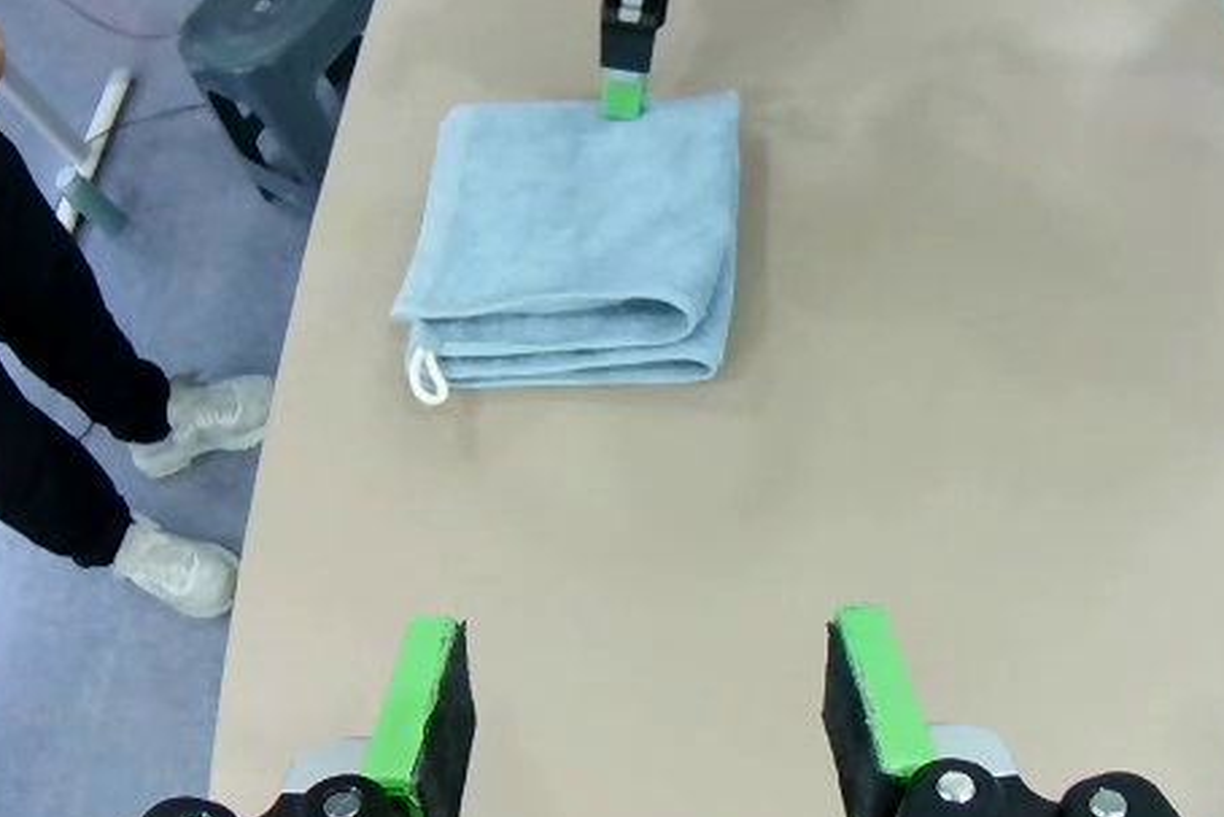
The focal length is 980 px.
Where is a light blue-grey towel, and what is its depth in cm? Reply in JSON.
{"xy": [578, 238], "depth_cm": 53.0}
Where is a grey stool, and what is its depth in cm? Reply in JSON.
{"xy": [270, 41], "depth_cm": 130.7}
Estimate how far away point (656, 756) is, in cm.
42.8
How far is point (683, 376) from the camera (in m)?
0.493
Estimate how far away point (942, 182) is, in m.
0.519
